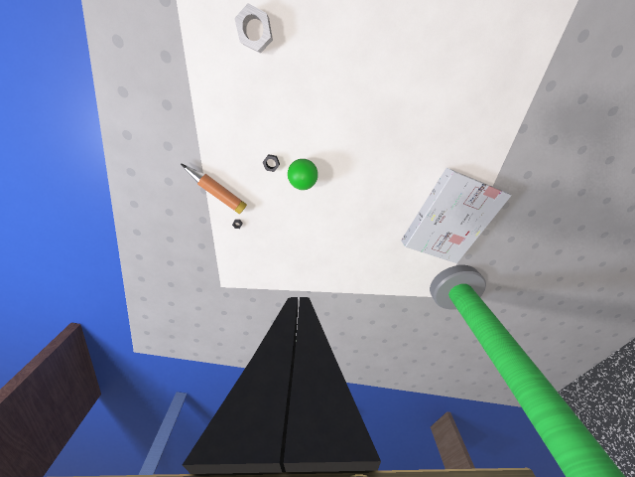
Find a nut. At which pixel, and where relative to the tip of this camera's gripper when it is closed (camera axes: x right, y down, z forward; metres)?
(266, 164), offset (-0.058, -0.127, 0.203)

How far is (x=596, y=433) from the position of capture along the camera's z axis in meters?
0.556

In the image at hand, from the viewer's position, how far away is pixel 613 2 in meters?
0.251

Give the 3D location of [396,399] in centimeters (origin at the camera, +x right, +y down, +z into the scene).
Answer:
(61.1, 124.9, 187.6)

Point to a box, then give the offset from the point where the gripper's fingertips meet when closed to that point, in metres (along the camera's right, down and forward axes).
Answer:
(453, 216), offset (0.205, -0.062, 0.232)

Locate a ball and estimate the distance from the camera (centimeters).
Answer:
(303, 174), 29.5 centimeters

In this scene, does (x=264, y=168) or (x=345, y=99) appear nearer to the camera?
(x=345, y=99)

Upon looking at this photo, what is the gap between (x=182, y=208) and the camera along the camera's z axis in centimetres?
35.6

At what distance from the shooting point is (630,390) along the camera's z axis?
1.714ft

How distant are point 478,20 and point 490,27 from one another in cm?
1.6

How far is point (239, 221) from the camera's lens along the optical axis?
14.28 inches

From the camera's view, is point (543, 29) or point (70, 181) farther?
point (70, 181)

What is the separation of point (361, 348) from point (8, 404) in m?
1.609

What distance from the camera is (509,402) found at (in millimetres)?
666

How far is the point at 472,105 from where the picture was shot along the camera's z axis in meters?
0.296

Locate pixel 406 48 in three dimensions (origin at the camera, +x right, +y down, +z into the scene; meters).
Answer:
(0.098, -0.209, 0.266)

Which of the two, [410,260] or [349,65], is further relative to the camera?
[410,260]

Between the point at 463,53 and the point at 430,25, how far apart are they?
1.95 inches

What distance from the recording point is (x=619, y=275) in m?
0.441

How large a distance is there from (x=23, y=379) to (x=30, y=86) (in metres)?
1.242

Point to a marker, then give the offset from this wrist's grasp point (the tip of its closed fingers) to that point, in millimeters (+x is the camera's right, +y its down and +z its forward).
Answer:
[216, 190], offset (-126, -94, 209)
